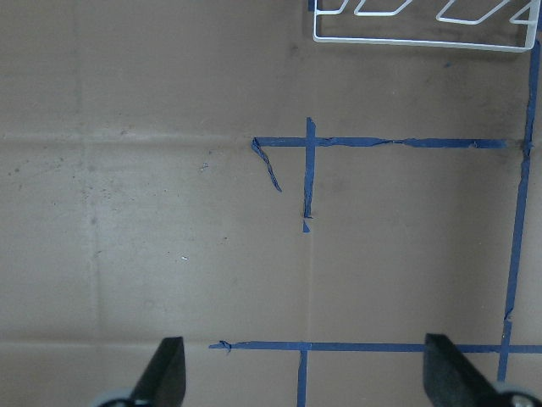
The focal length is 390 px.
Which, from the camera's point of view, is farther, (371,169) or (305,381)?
(305,381)

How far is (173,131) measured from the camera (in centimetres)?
43.4

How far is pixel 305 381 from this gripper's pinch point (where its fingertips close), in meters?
0.356

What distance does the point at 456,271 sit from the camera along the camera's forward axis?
1.489ft

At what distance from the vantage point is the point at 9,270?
461mm

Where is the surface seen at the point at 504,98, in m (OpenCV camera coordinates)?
(0.250, -0.113, 0.424)

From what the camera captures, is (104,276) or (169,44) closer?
(169,44)

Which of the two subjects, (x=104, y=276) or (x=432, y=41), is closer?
(x=432, y=41)

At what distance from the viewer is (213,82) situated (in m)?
0.426

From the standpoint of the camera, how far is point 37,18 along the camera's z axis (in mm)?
417

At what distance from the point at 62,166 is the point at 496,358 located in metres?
0.554

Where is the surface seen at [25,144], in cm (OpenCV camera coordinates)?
(-27.5, -6.6, 43.8)

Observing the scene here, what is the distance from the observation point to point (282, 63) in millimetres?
422

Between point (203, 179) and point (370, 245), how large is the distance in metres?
0.204

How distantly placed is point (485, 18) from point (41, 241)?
0.546m

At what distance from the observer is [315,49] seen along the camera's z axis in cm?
41.9

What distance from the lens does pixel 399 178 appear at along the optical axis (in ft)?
1.440

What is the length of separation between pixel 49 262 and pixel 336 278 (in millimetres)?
335

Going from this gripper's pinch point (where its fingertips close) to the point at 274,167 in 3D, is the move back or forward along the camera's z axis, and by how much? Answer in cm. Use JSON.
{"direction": "forward", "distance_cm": 27.9}

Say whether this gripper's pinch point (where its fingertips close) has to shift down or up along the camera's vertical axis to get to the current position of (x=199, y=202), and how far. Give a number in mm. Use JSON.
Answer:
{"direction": "up", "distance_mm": 59}

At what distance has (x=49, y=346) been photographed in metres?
0.475

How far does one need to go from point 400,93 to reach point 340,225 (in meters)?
0.157

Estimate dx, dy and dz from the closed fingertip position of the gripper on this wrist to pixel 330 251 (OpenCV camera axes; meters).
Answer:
(0.055, -0.003, 0.292)

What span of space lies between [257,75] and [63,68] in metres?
0.211

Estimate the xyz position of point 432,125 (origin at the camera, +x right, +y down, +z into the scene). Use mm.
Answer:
(174, -85, 430)
